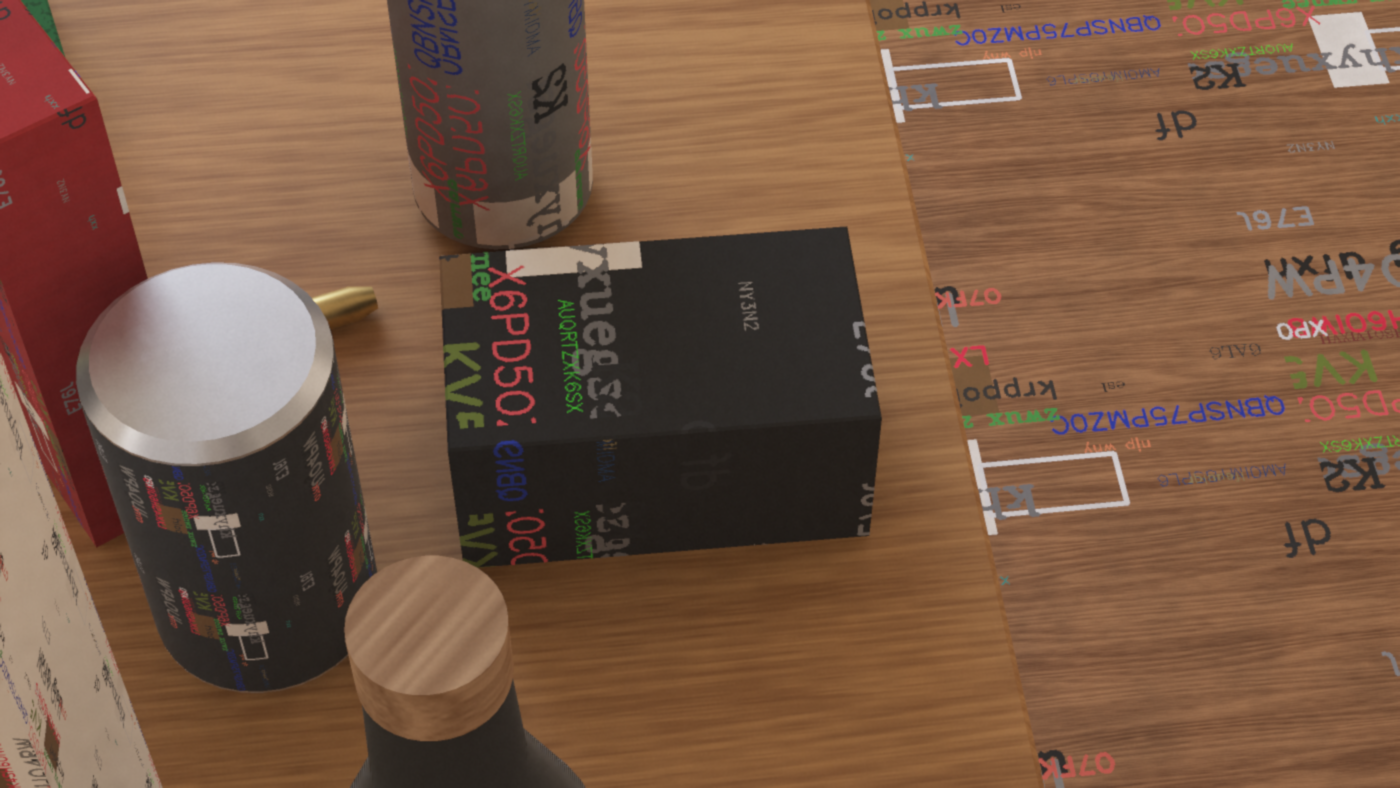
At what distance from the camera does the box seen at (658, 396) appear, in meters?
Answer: Approx. 0.684 m
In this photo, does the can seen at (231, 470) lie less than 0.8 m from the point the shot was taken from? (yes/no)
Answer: Yes
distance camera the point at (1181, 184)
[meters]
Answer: Approx. 1.828 m
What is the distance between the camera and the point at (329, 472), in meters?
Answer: Approx. 0.636 m
